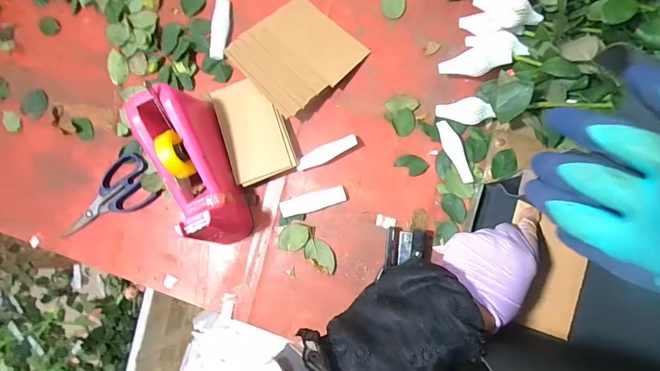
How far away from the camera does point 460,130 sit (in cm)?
46.8

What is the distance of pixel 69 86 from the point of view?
560 millimetres

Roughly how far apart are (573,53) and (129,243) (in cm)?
62.1

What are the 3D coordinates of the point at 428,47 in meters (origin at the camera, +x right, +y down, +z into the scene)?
(0.134, -0.188, 0.486)

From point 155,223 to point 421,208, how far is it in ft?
1.219

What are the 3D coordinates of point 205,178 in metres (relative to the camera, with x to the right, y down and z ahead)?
(-0.152, -0.008, 0.435)

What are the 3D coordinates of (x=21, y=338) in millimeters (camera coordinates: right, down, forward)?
(-1180, 588, 1369)

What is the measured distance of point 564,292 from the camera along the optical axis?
0.378 metres

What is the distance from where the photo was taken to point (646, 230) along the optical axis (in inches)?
7.90

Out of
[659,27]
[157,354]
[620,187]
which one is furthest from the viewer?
[157,354]

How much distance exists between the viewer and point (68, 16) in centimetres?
56.9

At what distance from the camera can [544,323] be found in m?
0.378

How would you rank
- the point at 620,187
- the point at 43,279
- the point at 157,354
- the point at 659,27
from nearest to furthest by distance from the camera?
the point at 620,187 < the point at 659,27 < the point at 157,354 < the point at 43,279

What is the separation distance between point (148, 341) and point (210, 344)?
235mm

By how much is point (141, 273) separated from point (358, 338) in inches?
14.71

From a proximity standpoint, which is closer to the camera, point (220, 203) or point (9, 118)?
point (220, 203)

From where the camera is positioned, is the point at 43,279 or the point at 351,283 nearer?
the point at 351,283

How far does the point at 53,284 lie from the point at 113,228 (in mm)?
1217

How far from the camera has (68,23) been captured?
0.568m

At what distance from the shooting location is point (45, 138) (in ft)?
1.764

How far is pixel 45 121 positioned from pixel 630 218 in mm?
700

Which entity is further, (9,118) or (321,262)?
(9,118)

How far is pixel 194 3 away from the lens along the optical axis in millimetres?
532
